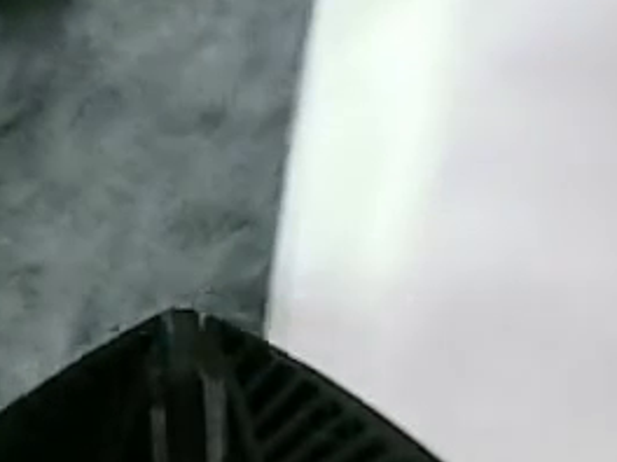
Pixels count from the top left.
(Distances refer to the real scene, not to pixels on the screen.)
The point at x=234, y=33 and the point at x=384, y=68 sit about 0.8 inches from each other.
The segment joining the point at x=281, y=262 and the point at x=501, y=10 has a length of 1.9 inches.
The distance from the camera to the point at x=89, y=43 is 5.6 inches.
Seen from the camera, the point at x=564, y=458 lies at a depth of 5.9 inches.
The depth of the point at x=38, y=1 is 5.6 inches.
The vector from the point at x=38, y=1 to the point at x=564, y=458 has a length of 3.7 inches.
Relative to the camera, the point at x=234, y=33 sits at a depth of 5.7 inches.
From the look of it, the point at x=281, y=262 is 5.7 inches from the camera.
